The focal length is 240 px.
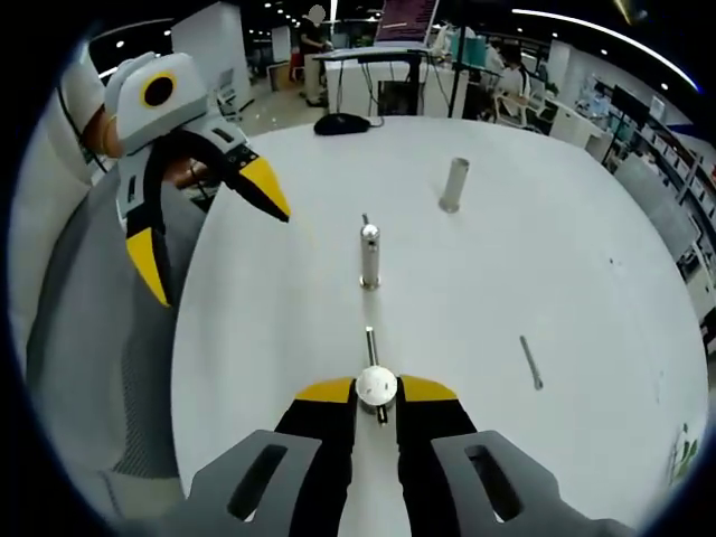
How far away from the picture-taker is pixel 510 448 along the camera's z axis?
43 millimetres

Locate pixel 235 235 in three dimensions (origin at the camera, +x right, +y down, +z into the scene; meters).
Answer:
(-0.157, -0.044, 0.243)

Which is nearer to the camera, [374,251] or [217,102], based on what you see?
[374,251]

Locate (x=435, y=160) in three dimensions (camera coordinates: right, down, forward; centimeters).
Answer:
(10.4, -17.9, 33.8)

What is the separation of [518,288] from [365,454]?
20.2 centimetres

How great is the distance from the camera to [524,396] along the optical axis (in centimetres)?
14.4

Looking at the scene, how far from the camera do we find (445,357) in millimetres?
169

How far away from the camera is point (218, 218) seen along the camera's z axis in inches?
10.33

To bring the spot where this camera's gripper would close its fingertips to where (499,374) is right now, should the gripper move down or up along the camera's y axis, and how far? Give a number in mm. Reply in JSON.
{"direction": "down", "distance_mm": 20}

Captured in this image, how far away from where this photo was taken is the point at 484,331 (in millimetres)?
180

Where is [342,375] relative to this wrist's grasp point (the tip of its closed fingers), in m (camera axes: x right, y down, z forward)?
(-0.024, 0.013, 0.036)

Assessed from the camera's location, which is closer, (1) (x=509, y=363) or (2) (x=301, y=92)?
(1) (x=509, y=363)

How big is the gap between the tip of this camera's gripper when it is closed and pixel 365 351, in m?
0.047

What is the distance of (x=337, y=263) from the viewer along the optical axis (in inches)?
8.65

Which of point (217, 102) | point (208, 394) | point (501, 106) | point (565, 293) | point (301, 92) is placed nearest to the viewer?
point (208, 394)

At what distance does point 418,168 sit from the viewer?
1.049 ft

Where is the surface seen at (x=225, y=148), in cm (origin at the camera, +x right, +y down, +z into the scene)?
(-10.0, -8.6, 12.5)

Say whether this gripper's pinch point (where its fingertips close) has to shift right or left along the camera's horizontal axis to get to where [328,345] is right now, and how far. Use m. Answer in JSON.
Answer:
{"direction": "left", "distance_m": 0.036}

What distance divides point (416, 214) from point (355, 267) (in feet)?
0.330

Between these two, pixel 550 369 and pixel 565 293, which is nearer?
pixel 550 369

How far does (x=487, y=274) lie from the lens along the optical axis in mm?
213

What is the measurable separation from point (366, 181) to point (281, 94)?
5078 millimetres

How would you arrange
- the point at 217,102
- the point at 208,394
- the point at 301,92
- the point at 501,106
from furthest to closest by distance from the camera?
the point at 301,92
the point at 217,102
the point at 501,106
the point at 208,394

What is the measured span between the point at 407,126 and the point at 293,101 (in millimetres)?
4008

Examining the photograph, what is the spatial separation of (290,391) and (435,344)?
0.384ft

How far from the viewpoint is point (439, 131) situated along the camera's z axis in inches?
16.49
